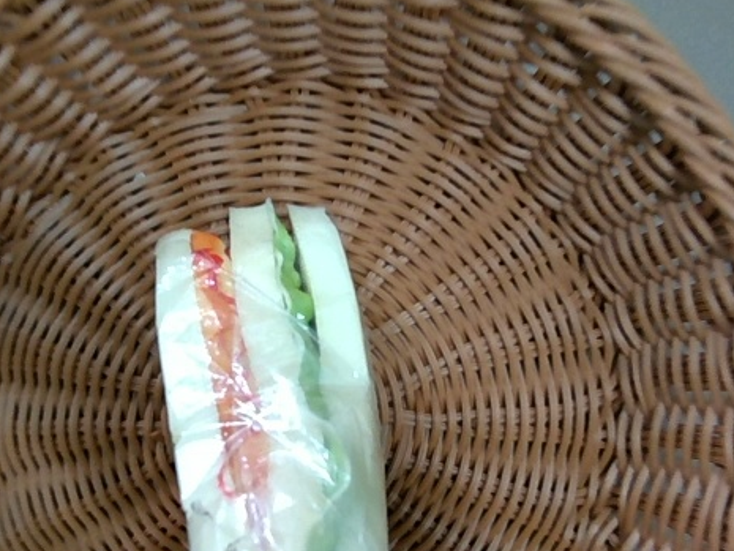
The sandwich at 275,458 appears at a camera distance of 135 mm.
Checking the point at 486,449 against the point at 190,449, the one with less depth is the point at 190,449.
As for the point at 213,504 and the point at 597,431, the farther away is the point at 597,431.
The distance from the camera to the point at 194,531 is 131 mm.
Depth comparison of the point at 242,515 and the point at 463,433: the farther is the point at 463,433.
